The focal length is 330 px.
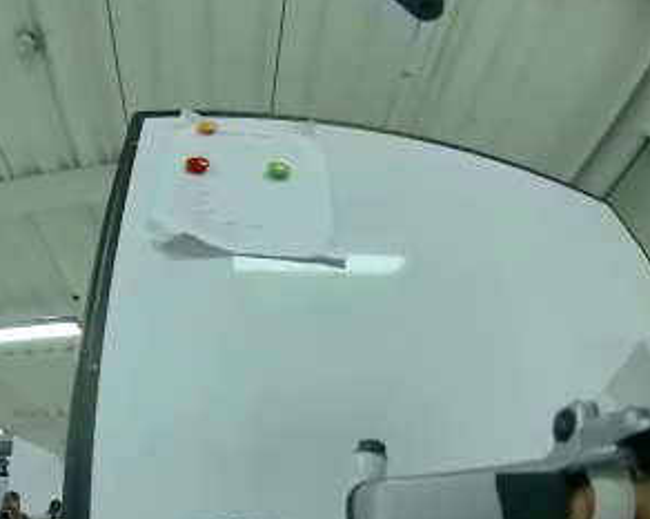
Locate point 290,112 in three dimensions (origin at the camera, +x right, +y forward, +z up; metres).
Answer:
(-0.142, 1.632, 0.701)

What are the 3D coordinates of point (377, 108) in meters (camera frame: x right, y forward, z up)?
(0.268, 1.721, 0.745)

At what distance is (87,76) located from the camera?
120.3 centimetres

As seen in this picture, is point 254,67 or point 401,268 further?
point 254,67

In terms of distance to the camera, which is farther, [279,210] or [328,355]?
[279,210]

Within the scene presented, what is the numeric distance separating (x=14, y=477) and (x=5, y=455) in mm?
293

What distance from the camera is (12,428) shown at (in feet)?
7.24

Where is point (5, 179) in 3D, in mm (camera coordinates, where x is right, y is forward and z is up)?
(-1577, 1314, 549)

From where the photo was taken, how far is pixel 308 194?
40.2 centimetres

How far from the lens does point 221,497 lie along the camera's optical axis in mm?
169

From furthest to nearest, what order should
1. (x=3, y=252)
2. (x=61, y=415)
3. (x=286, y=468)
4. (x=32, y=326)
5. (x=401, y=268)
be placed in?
1. (x=61, y=415)
2. (x=32, y=326)
3. (x=3, y=252)
4. (x=401, y=268)
5. (x=286, y=468)

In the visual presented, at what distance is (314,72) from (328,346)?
1.54 meters

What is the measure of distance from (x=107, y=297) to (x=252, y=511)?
0.21 meters

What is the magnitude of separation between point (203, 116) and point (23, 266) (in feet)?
6.93

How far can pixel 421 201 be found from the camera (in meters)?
0.46

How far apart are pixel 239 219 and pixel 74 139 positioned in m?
1.57

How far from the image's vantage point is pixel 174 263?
0.29 m

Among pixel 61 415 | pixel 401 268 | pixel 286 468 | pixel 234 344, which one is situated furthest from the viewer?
pixel 61 415

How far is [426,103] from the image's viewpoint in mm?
1754

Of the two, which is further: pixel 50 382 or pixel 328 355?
pixel 50 382

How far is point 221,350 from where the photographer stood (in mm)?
242

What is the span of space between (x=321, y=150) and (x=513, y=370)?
0.36m

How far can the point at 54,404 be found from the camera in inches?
101.29
